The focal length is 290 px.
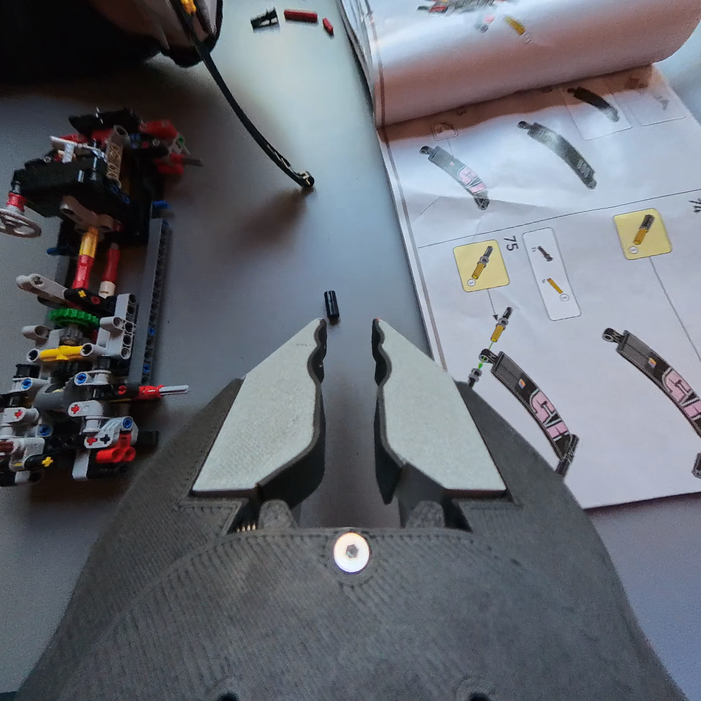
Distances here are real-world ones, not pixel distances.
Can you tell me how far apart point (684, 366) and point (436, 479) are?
0.173m

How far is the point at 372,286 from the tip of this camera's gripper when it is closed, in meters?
0.043

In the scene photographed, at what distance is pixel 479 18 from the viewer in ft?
0.581

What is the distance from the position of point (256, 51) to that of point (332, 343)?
273 mm

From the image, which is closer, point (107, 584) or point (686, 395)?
point (107, 584)

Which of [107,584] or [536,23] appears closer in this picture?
[107,584]

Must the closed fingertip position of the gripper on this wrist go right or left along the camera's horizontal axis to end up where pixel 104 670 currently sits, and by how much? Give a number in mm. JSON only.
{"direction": "left", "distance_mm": 31}

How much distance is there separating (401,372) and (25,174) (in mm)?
243

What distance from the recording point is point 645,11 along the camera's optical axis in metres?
0.170

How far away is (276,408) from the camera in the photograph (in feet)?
0.275

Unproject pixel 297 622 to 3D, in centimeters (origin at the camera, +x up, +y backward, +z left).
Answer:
(-3.9, -4.2, 0.8)

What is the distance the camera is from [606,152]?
0.606 ft

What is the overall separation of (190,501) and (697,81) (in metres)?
0.367

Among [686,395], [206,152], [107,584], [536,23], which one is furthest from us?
[206,152]

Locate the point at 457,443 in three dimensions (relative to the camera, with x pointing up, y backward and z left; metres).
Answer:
(-0.023, -0.074, -0.027)

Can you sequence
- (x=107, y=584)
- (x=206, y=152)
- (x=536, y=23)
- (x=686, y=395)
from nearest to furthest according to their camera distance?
(x=107, y=584) → (x=686, y=395) → (x=536, y=23) → (x=206, y=152)

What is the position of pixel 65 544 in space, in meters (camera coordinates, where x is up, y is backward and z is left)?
(-0.106, -0.160, 0.155)

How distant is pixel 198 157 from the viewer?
0.228 metres

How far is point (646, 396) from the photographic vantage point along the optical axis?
148mm

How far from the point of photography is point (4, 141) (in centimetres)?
25.5

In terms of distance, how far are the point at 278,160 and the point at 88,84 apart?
9.13 inches

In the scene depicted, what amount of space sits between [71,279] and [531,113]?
33.4 centimetres

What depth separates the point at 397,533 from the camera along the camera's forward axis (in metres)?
0.053

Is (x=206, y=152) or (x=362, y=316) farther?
(x=206, y=152)

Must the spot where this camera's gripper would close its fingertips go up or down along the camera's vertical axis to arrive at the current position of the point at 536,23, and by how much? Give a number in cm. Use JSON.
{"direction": "up", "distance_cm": 17.9}

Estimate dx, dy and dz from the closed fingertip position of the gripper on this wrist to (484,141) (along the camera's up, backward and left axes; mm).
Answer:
(126, -45, -90)

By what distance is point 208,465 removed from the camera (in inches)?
2.69
